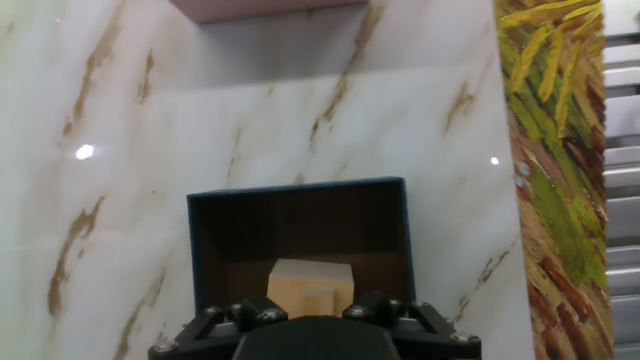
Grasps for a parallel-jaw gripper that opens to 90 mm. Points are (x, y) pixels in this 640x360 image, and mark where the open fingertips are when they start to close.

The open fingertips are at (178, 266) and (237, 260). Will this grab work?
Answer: Yes

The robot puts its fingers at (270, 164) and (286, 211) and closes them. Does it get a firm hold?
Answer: Yes

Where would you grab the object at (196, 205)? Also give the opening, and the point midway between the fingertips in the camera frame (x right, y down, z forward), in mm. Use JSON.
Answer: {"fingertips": [[298, 168], [301, 202]], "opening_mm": 25, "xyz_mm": [-17, 7, 332]}

